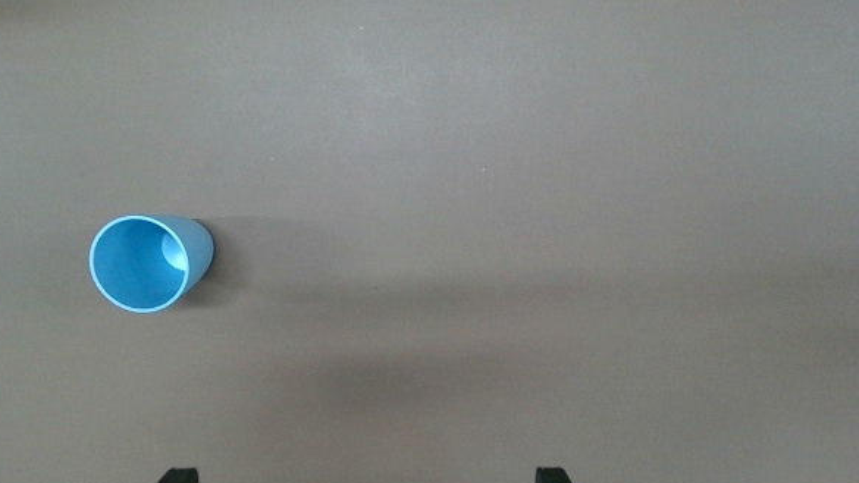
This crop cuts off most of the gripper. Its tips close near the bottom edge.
1. Give the vertical distance between the gripper's pointing direction and the blue cup in the hand-mounted camera view.
(A) 1.4 inches down
(B) 1.4 inches up
B
2. Must the jaws be moved left so they line up with the blue cup?
(A) Yes
(B) No
A
3. Along the tool's pointing axis, how far past the tip is the blue cup?
(A) 14.4 inches
(B) 8.7 inches
A
